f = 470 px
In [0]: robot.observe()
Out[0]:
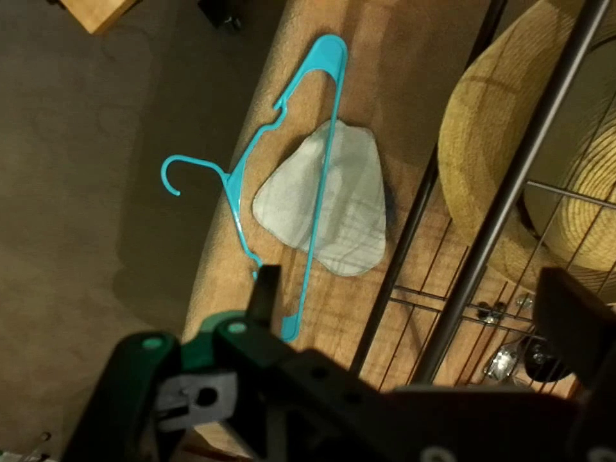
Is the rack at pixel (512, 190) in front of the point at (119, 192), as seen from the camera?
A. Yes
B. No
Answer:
A. Yes
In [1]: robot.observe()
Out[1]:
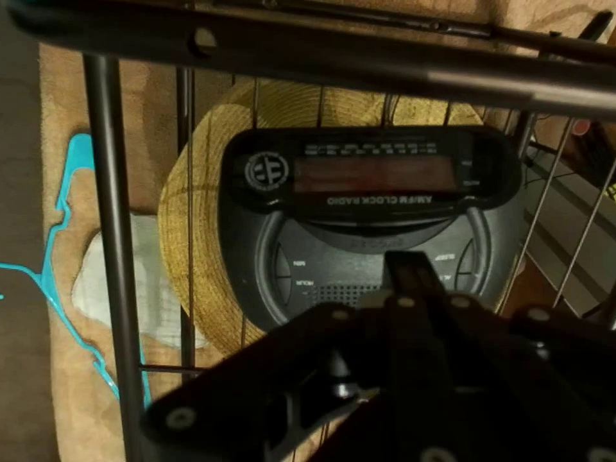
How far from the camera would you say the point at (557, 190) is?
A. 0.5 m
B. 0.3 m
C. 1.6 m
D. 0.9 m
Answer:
A. 0.5 m
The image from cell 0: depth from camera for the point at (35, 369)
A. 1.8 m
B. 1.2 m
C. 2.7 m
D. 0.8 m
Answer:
A. 1.8 m
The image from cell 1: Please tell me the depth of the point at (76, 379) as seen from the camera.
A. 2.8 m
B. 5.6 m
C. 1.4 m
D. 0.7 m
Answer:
D. 0.7 m
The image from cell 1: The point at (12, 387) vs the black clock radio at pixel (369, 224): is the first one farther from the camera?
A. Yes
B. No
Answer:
A. Yes
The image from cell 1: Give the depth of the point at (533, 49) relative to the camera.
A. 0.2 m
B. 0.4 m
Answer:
B. 0.4 m
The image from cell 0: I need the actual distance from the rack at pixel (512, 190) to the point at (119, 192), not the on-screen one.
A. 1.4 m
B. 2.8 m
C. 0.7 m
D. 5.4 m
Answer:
A. 1.4 m
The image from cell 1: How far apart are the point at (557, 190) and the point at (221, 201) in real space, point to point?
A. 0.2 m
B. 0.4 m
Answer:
B. 0.4 m
